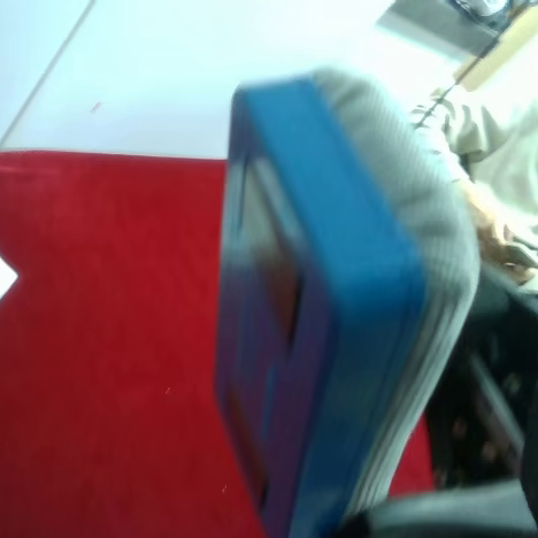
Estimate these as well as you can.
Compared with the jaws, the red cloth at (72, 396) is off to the left.
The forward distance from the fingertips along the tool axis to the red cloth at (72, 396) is 31.8 cm.
